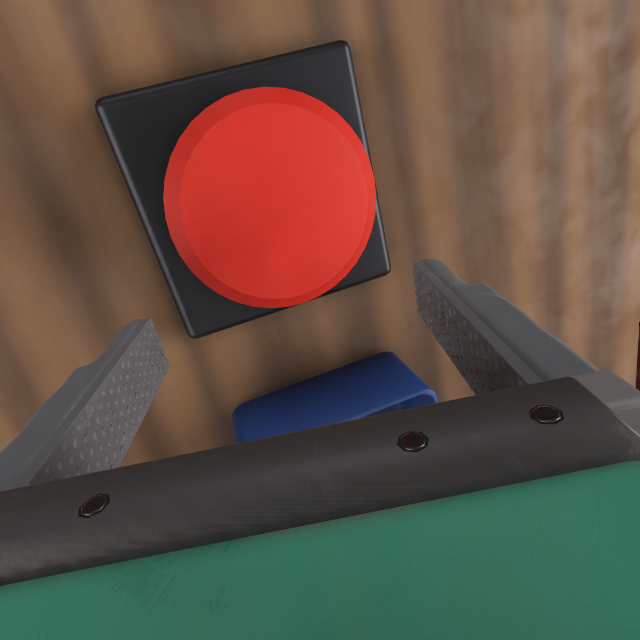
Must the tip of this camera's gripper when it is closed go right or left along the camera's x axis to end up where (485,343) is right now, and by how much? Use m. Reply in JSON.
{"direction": "right", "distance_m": 0.056}

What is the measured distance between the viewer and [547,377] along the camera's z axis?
92 mm

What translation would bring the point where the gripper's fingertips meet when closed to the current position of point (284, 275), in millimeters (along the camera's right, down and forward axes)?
(-3, -20, 26)

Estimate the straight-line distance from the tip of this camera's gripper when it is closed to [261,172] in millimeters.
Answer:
64

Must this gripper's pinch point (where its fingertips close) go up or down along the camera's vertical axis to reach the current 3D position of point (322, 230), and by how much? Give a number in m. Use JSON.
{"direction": "up", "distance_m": 0.040}

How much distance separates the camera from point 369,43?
23.9cm

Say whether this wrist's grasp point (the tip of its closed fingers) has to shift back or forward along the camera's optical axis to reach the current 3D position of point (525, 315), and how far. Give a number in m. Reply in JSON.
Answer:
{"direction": "back", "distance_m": 0.066}

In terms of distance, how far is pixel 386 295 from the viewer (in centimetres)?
29.4

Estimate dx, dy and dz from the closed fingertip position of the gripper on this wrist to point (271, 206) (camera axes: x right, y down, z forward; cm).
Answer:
(-0.8, -4.9, 1.1)

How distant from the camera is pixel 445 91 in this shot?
0.259 m

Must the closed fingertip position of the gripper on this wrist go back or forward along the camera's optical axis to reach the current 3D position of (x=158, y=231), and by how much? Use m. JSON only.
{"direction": "forward", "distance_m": 0.044}

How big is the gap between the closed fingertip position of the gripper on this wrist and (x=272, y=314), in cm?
9.3

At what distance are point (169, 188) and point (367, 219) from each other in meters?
0.091

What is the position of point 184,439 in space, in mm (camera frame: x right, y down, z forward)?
(-89, 79, 290)

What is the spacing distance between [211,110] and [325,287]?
9.4 cm

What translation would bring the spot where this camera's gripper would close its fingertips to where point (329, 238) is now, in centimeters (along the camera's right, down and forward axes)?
(1.8, -3.7, 2.5)

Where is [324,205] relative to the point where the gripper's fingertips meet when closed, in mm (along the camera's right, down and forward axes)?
(16, -51, 19)

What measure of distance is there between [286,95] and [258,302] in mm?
93

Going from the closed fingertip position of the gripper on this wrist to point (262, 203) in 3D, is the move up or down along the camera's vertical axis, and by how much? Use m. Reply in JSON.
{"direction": "up", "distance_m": 0.050}

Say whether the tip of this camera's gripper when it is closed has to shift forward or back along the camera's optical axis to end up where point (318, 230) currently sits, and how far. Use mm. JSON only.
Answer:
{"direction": "forward", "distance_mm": 22}
